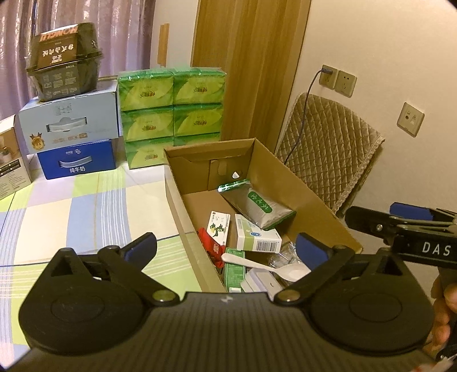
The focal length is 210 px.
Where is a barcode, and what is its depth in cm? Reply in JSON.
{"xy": [266, 246], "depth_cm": 32.6}
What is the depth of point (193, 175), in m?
0.472
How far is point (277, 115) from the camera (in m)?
0.985
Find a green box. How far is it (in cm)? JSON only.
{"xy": [234, 272], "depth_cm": 29.6}
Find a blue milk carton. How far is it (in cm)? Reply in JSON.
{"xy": [77, 160], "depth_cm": 46.1}
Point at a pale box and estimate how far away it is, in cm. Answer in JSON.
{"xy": [68, 120], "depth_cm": 39.5}
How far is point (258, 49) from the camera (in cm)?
71.4
